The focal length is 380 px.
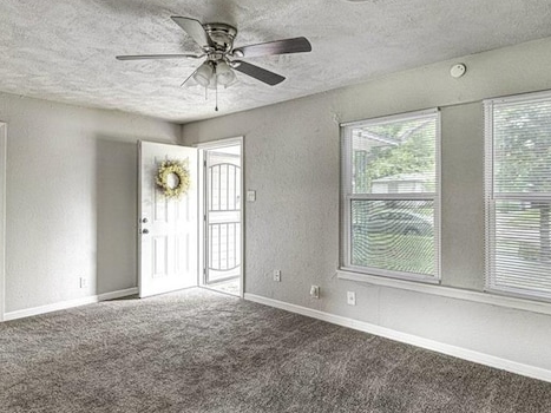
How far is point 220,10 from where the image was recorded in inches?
87.2

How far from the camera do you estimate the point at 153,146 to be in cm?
481

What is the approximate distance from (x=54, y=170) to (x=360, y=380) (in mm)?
3757

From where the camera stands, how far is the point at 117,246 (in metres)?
4.77

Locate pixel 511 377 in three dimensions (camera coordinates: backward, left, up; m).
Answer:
(-2.92, -1.65, -1.20)

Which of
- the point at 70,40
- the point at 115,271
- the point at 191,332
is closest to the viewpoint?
the point at 70,40

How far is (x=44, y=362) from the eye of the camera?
2830mm

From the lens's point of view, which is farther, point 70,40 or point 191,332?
point 191,332

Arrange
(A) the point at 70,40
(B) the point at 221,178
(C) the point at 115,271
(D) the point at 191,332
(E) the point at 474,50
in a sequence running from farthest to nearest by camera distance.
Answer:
(B) the point at 221,178
(C) the point at 115,271
(D) the point at 191,332
(E) the point at 474,50
(A) the point at 70,40

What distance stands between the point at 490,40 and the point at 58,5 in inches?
114

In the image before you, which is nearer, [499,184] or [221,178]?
[499,184]

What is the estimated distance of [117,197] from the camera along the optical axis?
187 inches

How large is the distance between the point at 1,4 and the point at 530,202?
372 centimetres

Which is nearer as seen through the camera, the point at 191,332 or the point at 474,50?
the point at 474,50

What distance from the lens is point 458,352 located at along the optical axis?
3236 mm

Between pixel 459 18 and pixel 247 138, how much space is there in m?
2.75

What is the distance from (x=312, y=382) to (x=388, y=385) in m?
0.52

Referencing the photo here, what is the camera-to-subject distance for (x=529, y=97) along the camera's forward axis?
2911mm

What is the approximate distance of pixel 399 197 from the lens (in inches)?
141

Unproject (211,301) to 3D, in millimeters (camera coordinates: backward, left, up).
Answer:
(-4674, 801, -1172)

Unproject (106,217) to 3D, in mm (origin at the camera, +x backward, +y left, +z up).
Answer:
(-4643, 2155, -143)

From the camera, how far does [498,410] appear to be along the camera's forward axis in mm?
2502

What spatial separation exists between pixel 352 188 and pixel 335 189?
169mm
